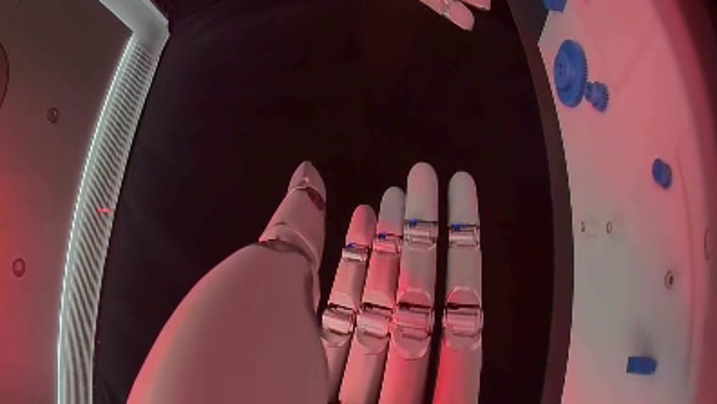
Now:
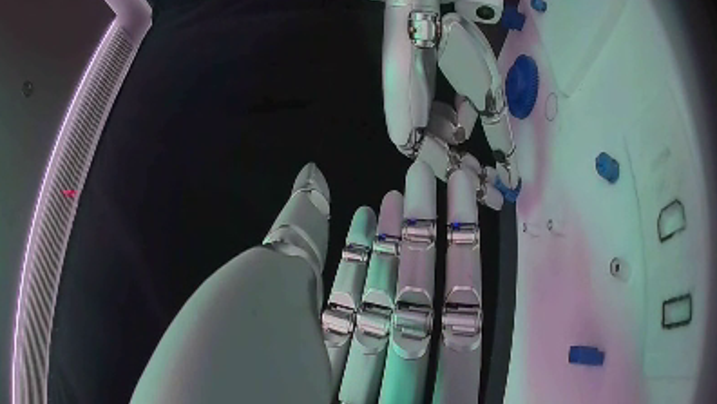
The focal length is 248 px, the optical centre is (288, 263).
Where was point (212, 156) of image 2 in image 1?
[247, 161]
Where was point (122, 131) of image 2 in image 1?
[151, 144]
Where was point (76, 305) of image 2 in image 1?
[118, 319]
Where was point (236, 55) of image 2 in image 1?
[260, 54]
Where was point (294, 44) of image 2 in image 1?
[319, 37]
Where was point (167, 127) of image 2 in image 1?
[197, 136]
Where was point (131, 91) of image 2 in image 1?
[156, 103]
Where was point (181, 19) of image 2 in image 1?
[199, 24]
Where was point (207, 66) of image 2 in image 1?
[231, 69]
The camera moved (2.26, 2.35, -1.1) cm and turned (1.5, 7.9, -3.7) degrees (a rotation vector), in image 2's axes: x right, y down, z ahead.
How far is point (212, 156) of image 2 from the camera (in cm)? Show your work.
Same point in image 1: (247, 161)
Lens distortion: too large to triangulate
Depth: about 65.8 cm
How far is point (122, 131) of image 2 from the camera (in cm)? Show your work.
Same point in image 1: (151, 144)
Lens distortion: too large to triangulate
Depth: about 90.5 cm
